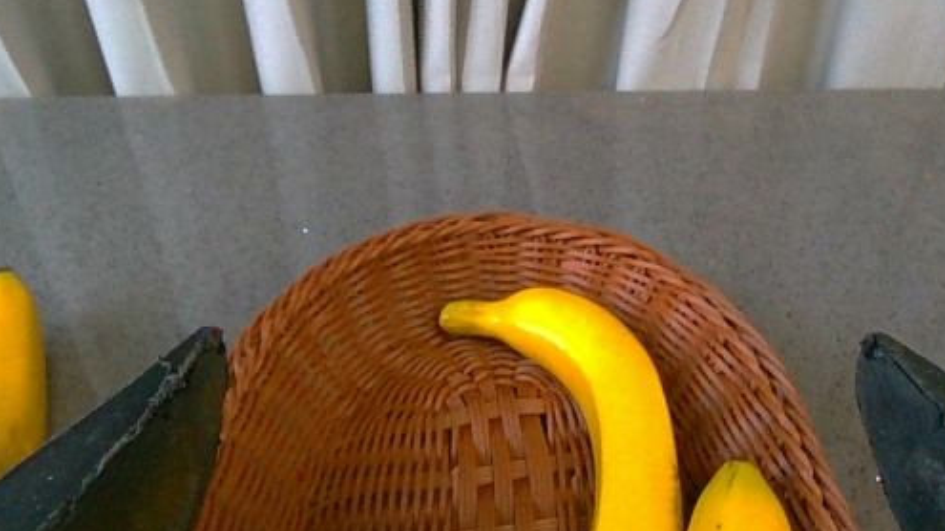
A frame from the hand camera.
gripper to the wicker basket at (348, 482): go left or go right? Answer in a sentence.

Relative to the gripper, the wicker basket at (348, 482) is on the left.

Checking: how far is the wicker basket at (348, 482) from my camera right now? In mm, please. Answer in a sentence.

Along the camera's viewing axis, the wicker basket at (348, 482) is 323 mm out.

how much up/down does the arm need to go, in the end effector's frame, to face the wicker basket at (348, 482) straight on
In mm, please. Answer in a sentence.

To bring the jaws onto the wicker basket at (348, 482) vertically in the wrist view, the gripper should travel 203 mm down.

